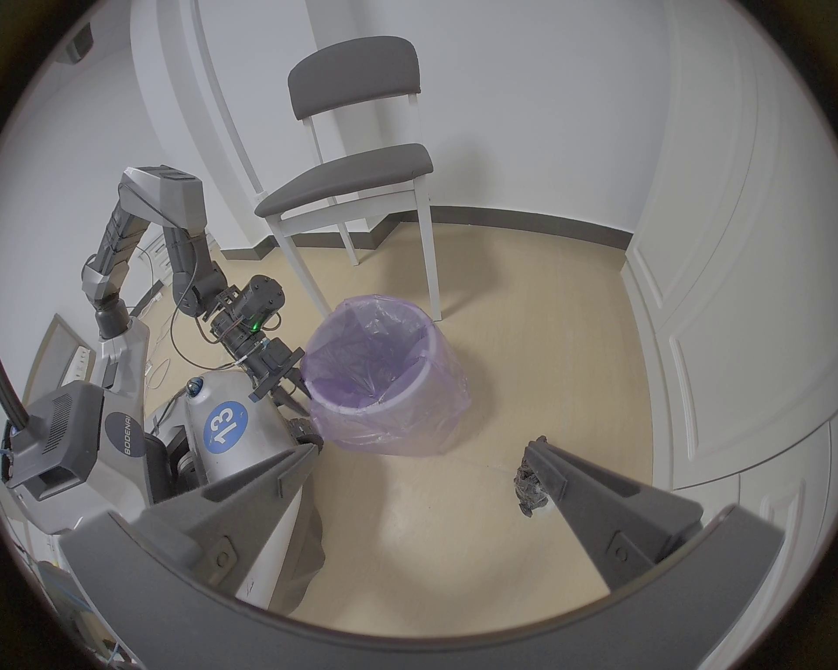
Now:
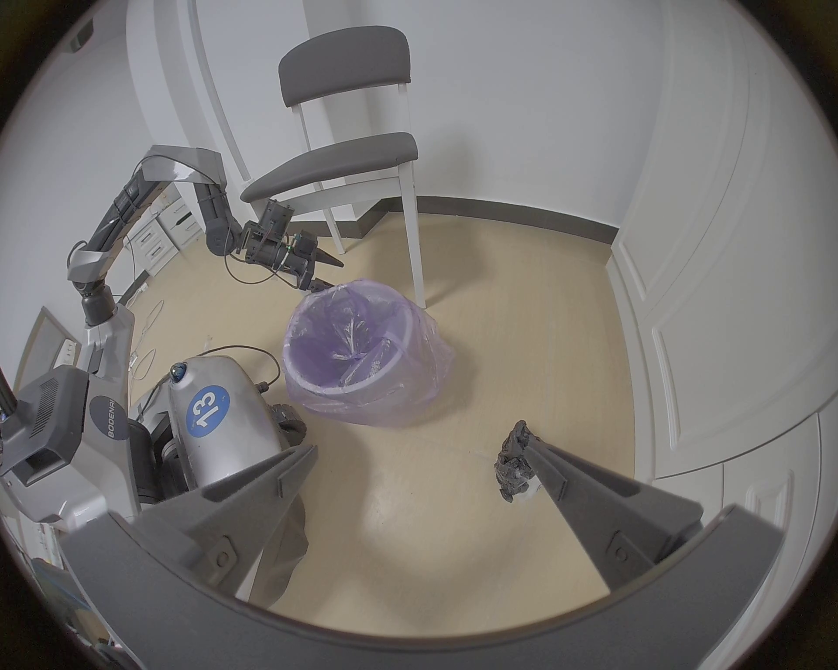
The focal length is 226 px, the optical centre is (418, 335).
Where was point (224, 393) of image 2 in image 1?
[242, 409]
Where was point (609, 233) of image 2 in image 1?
[623, 238]
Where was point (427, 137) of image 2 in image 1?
[439, 147]
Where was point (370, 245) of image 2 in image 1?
[384, 256]
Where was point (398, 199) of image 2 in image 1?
[413, 212]
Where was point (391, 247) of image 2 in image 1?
[404, 258]
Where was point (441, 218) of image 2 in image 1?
[455, 228]
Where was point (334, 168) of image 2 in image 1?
[348, 182]
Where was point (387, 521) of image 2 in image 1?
[405, 536]
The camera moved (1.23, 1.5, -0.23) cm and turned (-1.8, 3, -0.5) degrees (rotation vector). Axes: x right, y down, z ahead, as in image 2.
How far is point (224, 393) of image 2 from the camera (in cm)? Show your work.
Same point in image 1: (242, 409)
Lens distortion: too large to triangulate
Depth ≈ 30.0 cm
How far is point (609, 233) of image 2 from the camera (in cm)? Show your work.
Same point in image 1: (623, 238)
Lens distortion: too large to triangulate
Depth ≈ 79.1 cm
